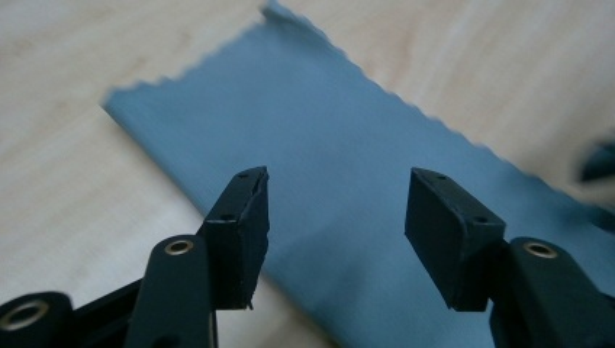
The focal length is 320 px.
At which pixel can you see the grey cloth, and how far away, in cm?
[341, 145], 16.3 cm

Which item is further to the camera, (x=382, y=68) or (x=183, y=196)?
(x=382, y=68)

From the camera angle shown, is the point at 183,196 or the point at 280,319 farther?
the point at 183,196

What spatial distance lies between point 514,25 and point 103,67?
0.906 feet

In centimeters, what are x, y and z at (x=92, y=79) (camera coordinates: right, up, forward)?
(-12.7, 5.6, 18.4)

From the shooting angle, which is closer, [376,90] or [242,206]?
[242,206]

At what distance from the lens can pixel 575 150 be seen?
170 mm

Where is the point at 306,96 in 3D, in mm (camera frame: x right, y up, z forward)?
(-1, 45, 181)

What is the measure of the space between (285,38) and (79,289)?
0.579ft

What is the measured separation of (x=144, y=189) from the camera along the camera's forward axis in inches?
5.93

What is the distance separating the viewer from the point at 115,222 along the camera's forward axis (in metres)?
0.142

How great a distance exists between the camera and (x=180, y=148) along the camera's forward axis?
160 millimetres

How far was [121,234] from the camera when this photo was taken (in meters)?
0.139

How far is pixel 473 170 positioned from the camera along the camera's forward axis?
160 mm

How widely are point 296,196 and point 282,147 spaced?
1.17 inches

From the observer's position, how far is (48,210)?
14.3 cm

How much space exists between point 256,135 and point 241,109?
2.0 centimetres

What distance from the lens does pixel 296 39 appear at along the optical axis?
20.7 centimetres
